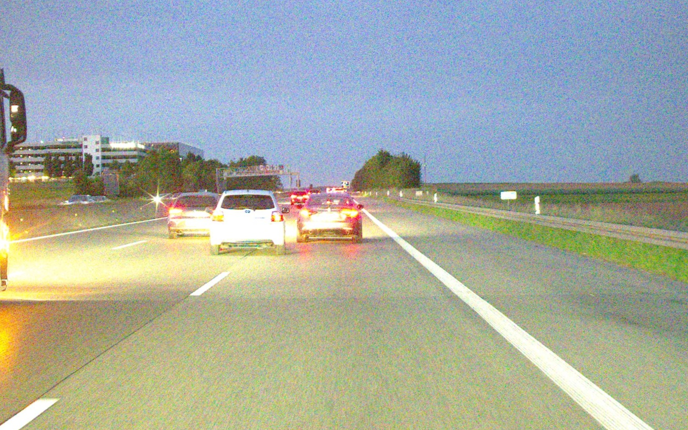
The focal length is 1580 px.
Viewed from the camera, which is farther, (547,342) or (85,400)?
(547,342)

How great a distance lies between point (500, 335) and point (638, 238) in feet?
59.6

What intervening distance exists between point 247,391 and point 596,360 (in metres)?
3.70

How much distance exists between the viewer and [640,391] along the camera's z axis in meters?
11.9

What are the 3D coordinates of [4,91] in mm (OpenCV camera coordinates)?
(-4105, -1480, 19155)

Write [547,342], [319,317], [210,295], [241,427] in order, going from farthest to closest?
1. [210,295]
2. [319,317]
3. [547,342]
4. [241,427]

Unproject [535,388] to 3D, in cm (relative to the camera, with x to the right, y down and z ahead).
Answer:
(145, 131, 1196)

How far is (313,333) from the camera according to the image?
1639 centimetres

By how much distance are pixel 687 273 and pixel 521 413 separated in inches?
668

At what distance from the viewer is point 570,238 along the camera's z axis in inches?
1647

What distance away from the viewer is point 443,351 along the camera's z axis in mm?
14683

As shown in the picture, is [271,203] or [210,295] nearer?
[210,295]

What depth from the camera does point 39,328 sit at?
16769 millimetres

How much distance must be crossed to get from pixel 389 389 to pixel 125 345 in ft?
12.7

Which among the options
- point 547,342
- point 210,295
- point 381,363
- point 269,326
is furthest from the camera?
point 210,295

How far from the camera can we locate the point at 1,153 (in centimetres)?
1951

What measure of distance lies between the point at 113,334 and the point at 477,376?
15.9 feet

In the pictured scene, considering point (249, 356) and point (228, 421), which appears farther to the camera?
point (249, 356)

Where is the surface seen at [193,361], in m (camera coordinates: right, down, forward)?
(-1.30, 1.26, 13.66)

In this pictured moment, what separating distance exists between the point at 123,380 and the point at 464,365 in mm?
3031

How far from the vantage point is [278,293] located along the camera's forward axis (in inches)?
882

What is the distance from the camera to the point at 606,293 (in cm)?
2275

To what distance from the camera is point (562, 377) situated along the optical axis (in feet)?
41.7
